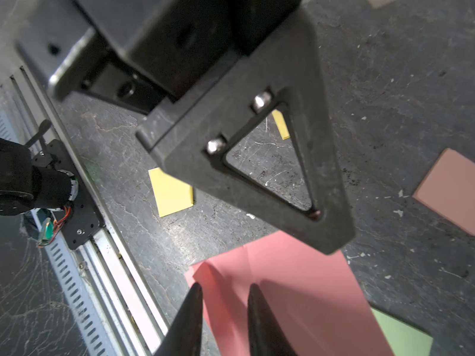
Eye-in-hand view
what move, relative to the hand itself, reaches the thin green page at 408,341
In centimeters, please.
Answer: right: 21.7; down: 18.2; forward: 7.2
what move, relative to the hand itself, reaches the pink page at 307,282
In centimeters, please.
Answer: right: 3.6; up: 0.9; back: 0.1
